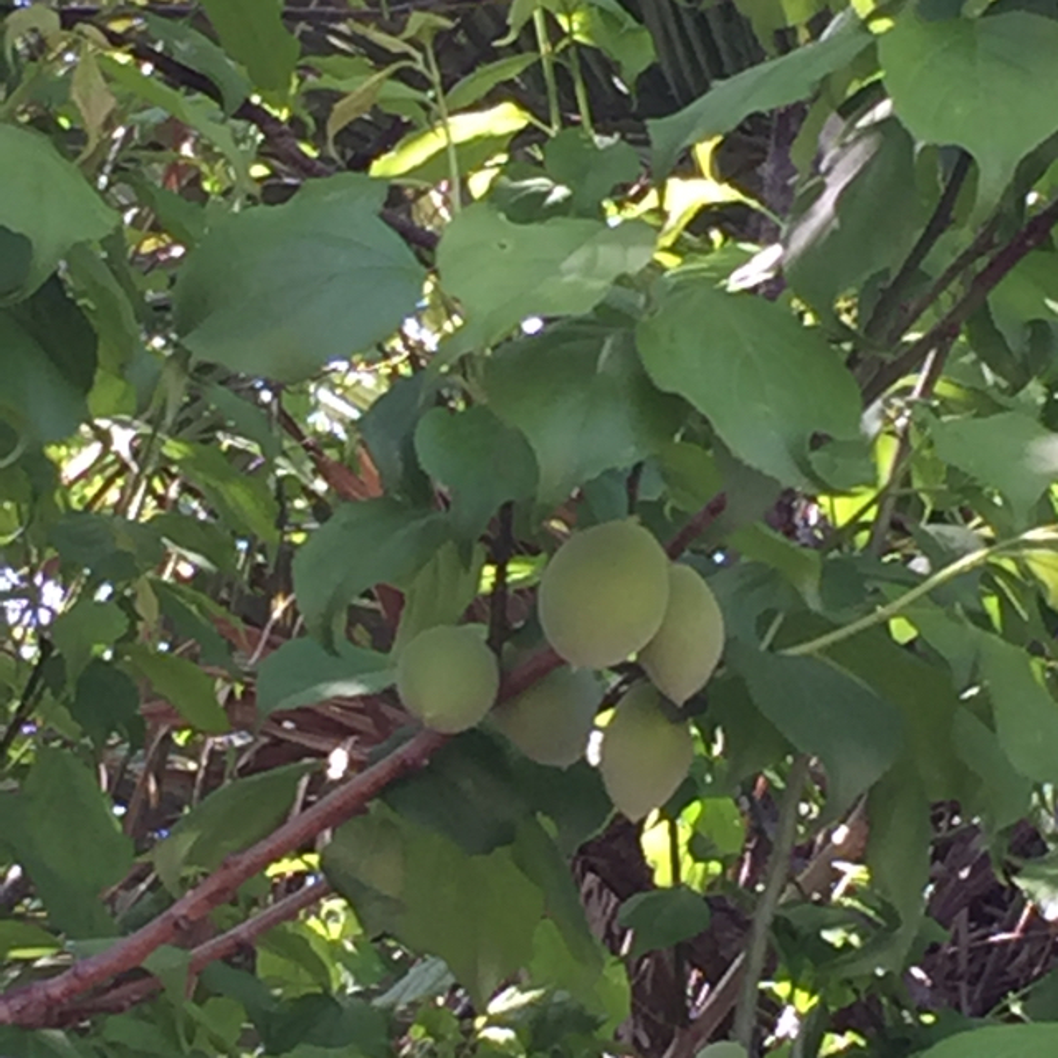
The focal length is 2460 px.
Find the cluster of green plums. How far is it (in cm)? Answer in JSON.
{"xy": [589, 635], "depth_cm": 64.5}
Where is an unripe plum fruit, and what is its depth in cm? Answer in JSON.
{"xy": [604, 594], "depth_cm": 64.7}
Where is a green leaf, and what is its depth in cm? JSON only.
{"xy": [298, 283], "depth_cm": 62.9}
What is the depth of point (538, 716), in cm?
69.0
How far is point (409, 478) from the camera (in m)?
0.68
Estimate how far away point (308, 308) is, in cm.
62.5
